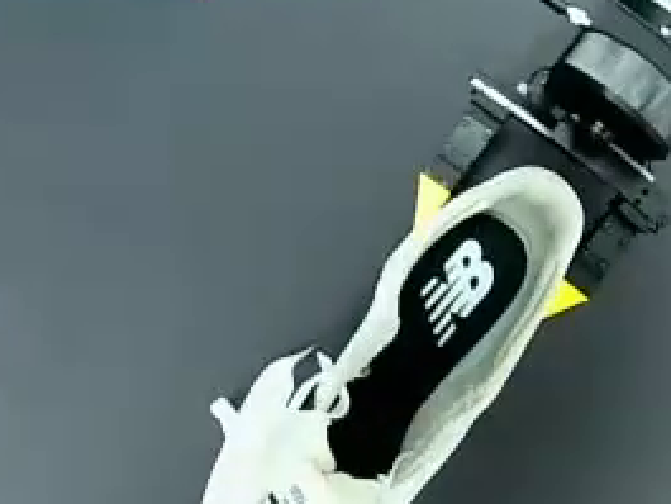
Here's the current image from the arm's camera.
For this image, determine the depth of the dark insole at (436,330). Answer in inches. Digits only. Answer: 11.5
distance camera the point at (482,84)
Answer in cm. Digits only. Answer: 28.6
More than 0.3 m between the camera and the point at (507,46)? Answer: Yes
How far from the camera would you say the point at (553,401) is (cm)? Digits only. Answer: 31.6
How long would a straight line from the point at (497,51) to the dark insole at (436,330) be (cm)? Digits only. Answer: 22.9
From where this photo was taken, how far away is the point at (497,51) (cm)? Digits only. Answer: 37.9
